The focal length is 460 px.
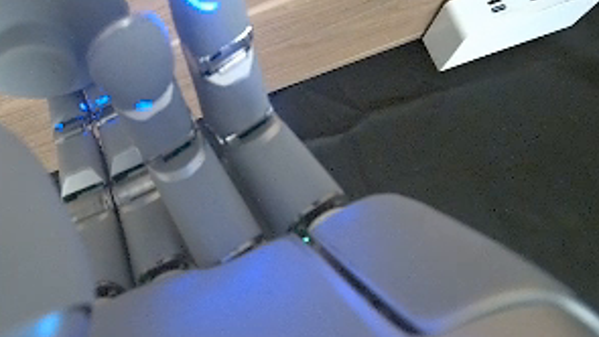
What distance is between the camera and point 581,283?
509mm

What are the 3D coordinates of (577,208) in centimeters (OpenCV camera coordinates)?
(24.7, 3.4, 53.6)

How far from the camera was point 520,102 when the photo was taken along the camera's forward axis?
1.897 feet

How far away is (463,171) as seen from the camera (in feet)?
1.80

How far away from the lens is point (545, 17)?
21.64 inches

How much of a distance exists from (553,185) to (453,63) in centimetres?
14.5

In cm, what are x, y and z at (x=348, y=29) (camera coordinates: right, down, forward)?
(4.2, -13.0, 49.9)

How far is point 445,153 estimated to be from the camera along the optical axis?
21.90 inches

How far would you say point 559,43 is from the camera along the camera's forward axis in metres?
0.60

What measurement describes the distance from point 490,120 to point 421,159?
0.266ft

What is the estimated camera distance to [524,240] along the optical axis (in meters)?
0.52

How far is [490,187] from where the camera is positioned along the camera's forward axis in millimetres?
543

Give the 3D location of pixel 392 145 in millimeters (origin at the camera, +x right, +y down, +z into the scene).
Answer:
(92, -24, 556)

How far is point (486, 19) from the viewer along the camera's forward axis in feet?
1.73

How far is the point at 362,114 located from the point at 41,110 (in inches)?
13.97
